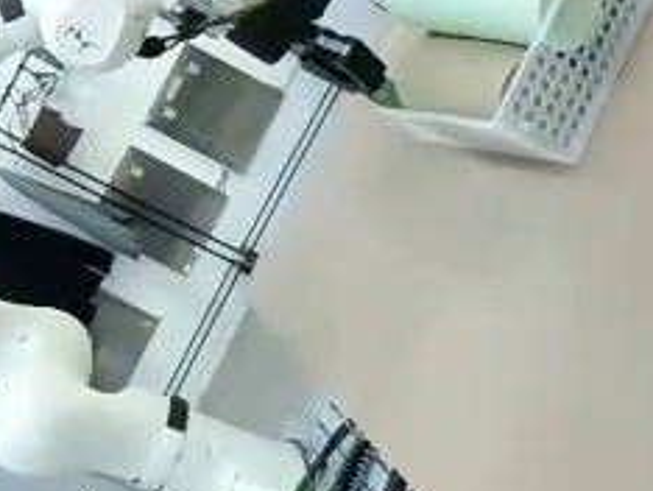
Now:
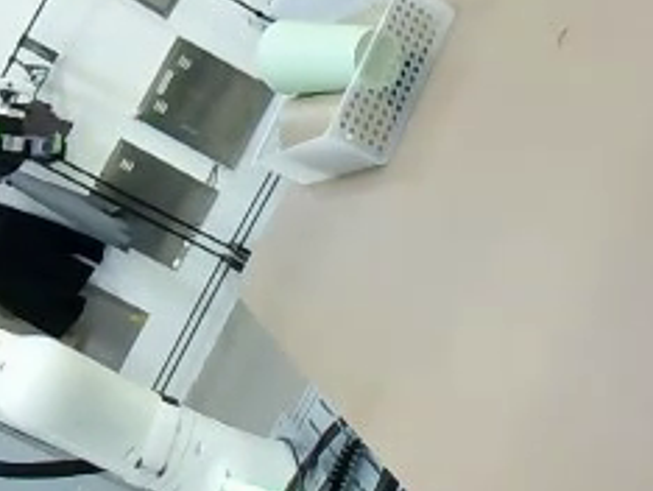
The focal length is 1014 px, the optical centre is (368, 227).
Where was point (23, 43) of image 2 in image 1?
[32, 51]
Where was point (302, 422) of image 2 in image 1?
[312, 424]
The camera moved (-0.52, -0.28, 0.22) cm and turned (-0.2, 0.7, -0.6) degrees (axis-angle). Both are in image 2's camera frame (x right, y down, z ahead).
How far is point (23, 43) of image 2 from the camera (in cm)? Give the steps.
Same point in image 1: (32, 51)
Lens distortion: too large to triangulate
Depth by eye ~ 422.5 cm
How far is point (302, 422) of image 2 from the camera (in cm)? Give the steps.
Same point in image 1: (312, 424)
Lens distortion: small
Without the rotation = (312, 424) rotated by (0.2, -0.7, 0.6) degrees = (298, 420)
Parallax in x = 298 - 302 = -4 px, too small to triangulate
Depth by eye ~ 126.2 cm
